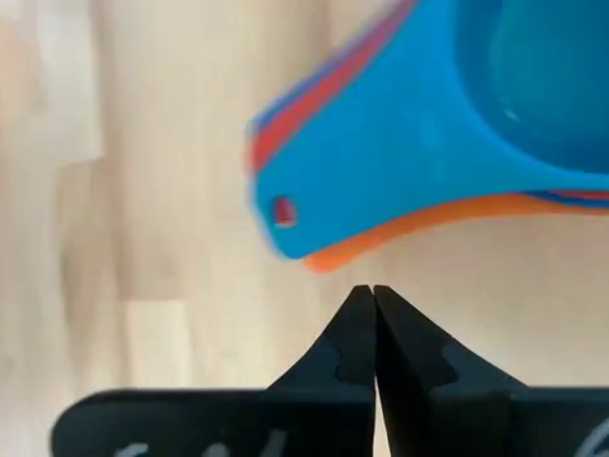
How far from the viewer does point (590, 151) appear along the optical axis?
123 millimetres

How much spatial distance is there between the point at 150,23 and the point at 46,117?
0.296ft

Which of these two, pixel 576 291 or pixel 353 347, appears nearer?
pixel 353 347

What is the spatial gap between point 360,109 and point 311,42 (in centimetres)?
8.6

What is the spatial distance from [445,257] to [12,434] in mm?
297

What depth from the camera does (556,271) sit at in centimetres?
13.4

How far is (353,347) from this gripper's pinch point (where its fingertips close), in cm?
3.9

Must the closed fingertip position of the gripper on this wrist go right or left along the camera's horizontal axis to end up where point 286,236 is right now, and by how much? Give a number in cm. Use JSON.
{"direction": "left", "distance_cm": 2.4}

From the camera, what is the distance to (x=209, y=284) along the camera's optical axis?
0.656ft

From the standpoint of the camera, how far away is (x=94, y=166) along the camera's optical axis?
0.760ft

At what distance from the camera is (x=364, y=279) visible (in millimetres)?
165

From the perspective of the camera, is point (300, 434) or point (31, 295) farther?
point (31, 295)

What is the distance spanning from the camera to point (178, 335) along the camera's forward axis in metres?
0.21

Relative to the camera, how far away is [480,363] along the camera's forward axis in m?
0.06

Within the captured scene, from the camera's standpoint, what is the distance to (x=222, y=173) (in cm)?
19.4

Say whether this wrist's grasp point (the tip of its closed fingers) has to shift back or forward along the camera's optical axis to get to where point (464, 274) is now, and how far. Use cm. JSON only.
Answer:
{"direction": "forward", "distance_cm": 4.0}

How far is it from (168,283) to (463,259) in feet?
0.47

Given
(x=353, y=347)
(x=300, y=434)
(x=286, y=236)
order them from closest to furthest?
(x=300, y=434) < (x=353, y=347) < (x=286, y=236)

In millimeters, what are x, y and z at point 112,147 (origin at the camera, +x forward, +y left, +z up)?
(225, 101, 43)

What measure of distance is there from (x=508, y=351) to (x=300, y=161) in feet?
0.33

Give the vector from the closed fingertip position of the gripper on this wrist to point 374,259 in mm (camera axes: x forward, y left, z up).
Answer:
(55, -9, 7)

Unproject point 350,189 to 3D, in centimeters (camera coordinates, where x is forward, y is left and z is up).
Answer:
(10.6, -1.2, 1.0)

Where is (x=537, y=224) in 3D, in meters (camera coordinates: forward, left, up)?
(0.136, -0.081, 0.002)

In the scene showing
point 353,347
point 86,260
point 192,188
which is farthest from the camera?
point 86,260

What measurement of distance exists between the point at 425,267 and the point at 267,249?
70 millimetres

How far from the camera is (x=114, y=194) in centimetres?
22.6

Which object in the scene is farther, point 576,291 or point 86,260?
point 86,260
